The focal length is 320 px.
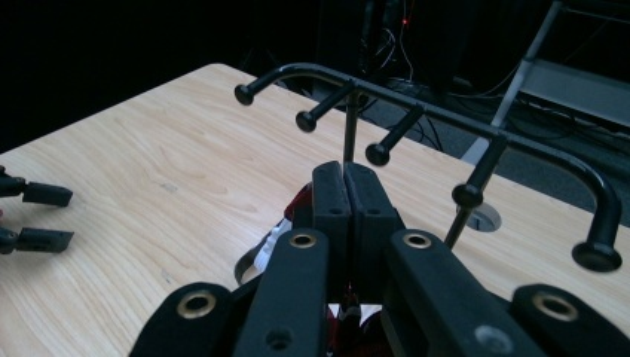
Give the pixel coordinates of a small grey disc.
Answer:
(482, 217)

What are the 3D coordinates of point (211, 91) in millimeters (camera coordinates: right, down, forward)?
(-180, -152, 565)

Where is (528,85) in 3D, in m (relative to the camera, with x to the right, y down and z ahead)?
(0.893, -0.387, 1.339)

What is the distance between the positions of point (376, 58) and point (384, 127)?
461 millimetres

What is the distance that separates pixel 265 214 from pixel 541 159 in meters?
0.273

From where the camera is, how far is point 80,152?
1.452 ft

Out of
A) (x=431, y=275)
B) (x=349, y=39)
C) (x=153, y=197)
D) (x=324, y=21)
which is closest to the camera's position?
(x=431, y=275)

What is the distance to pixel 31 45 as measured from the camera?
905 mm

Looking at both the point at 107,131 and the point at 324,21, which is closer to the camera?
the point at 107,131

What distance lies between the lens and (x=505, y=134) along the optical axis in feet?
0.525

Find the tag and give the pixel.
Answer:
[269,244]

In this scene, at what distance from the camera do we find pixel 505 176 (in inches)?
52.36

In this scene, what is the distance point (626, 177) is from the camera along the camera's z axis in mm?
1334

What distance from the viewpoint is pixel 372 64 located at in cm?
179.9

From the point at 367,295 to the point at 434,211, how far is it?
1.033 feet

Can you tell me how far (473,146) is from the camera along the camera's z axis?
57.34 inches

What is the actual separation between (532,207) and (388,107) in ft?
4.671

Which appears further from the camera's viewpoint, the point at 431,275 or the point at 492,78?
the point at 492,78

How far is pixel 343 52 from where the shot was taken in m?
1.465
